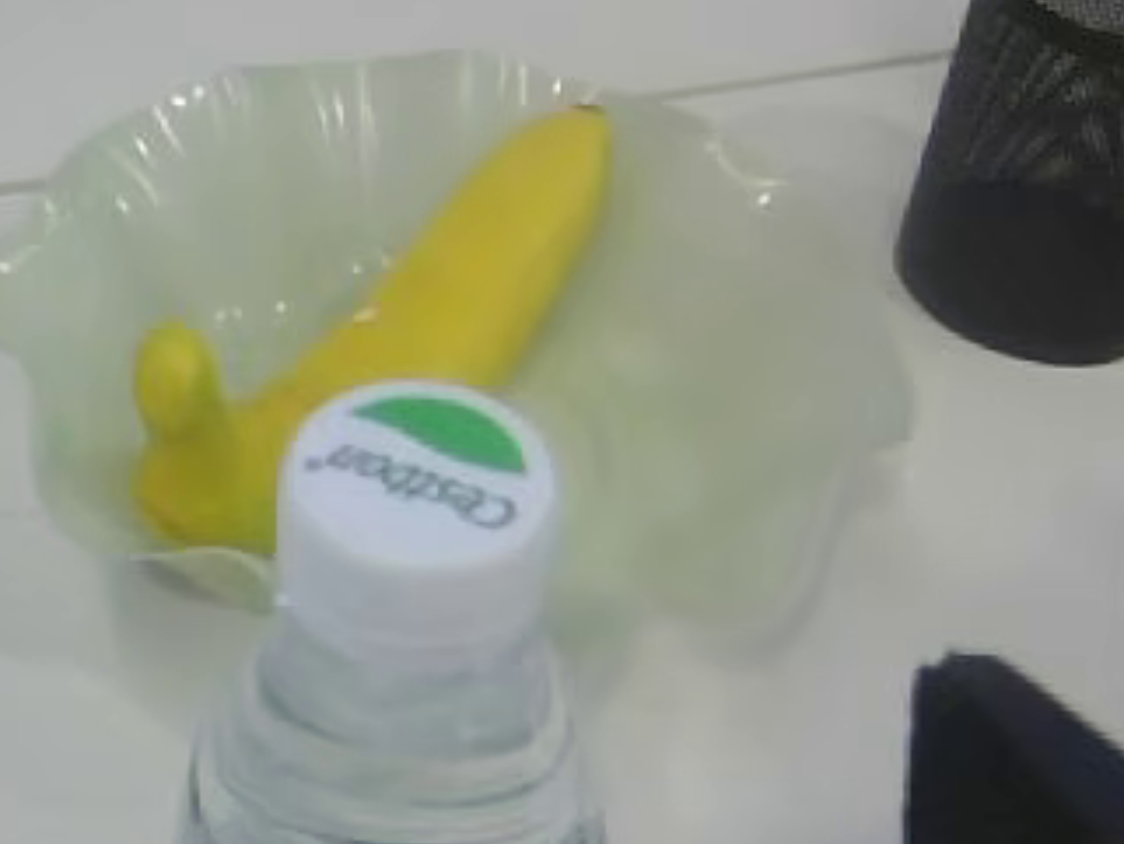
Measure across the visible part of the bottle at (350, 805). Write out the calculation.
Real size ≈ 5.2 cm
Edges: (187, 805), (593, 805)
Size in the image = 593 − 187 = 406 px
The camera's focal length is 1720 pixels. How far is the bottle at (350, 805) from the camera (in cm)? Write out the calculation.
Distance = focal length × real size ÷ size in the image = 1720 × 5.2 ÷ 406 = 22.0 cm
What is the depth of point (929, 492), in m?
0.45
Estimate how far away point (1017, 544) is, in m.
0.43
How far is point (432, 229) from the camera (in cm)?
44.7
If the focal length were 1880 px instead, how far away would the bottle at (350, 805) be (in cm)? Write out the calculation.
Distance = focal length × real size ÷ size in the image = 1880 × 5.2 ÷ 406 = 24.1 cm
